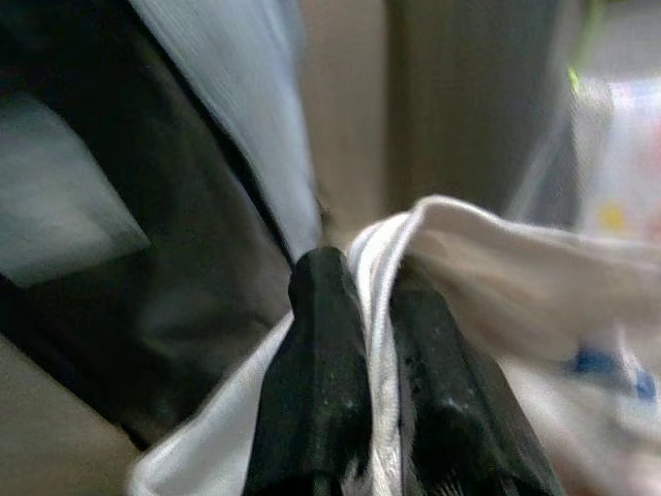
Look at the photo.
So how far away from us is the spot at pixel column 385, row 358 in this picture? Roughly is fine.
The spot at pixel column 385, row 358 sits about 7 centimetres away.
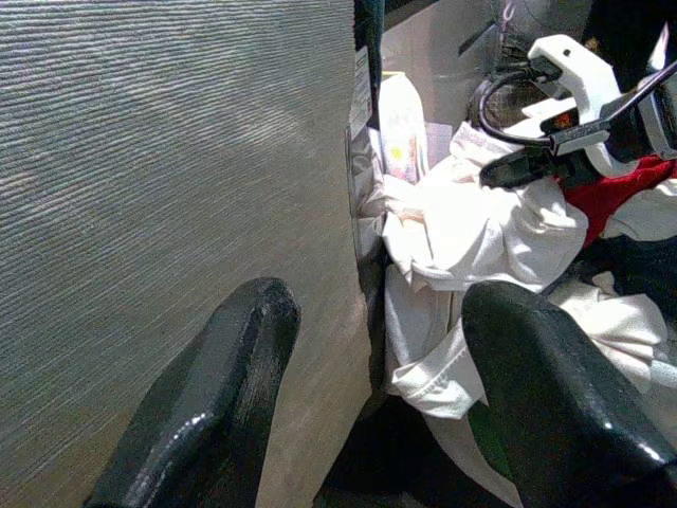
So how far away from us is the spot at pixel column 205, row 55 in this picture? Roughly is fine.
The spot at pixel column 205, row 55 sits about 17 centimetres away.
